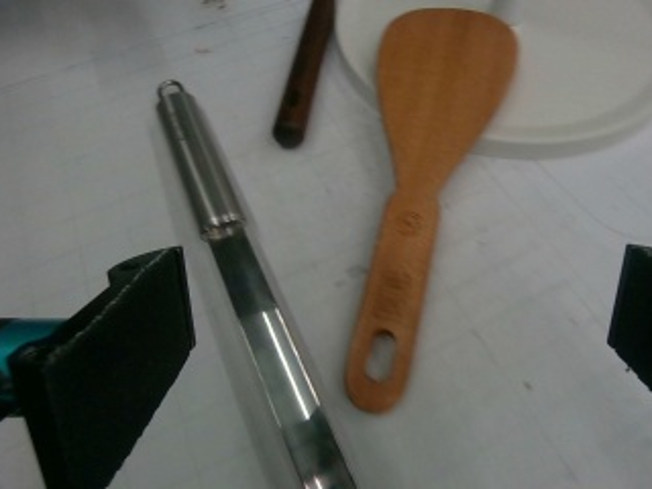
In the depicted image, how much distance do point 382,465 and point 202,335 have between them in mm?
88

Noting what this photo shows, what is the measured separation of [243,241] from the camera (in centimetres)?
19.3

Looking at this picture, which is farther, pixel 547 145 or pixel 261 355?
pixel 547 145

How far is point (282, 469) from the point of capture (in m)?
0.159

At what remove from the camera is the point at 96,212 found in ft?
0.743

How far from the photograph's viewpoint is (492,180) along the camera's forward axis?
0.712 feet

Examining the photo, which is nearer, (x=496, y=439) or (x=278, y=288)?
(x=496, y=439)

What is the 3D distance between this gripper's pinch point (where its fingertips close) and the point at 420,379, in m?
0.078

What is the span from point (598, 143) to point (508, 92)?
5.3 cm

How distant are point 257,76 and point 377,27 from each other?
0.081 m

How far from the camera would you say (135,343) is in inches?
2.94

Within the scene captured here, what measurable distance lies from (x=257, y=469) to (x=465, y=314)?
100 millimetres

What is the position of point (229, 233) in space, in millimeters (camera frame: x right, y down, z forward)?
(-41, -5, 194)

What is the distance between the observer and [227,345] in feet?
0.606

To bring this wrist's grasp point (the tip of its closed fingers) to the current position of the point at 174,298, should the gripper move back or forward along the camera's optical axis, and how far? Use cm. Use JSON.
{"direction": "back", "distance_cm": 2.4}

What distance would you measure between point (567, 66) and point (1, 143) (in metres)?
0.323

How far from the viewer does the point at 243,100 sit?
26.2cm

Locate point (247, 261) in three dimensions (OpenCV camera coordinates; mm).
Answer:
(-33, 7, 189)

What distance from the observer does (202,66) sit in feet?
0.924

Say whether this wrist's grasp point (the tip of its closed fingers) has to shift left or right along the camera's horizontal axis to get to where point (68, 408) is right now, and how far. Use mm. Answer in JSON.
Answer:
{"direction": "left", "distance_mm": 49}

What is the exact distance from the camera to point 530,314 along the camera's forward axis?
0.180 metres

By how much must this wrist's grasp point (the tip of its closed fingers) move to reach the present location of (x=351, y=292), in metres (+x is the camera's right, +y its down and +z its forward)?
(-0.004, 0.014, 0.081)

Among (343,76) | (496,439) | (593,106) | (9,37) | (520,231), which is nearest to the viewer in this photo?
(496,439)

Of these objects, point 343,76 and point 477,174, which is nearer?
point 477,174

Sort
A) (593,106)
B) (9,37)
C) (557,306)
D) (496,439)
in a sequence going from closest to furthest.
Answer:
(496,439) < (557,306) < (593,106) < (9,37)

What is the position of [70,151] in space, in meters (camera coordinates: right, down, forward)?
(-0.140, -0.051, 0.251)
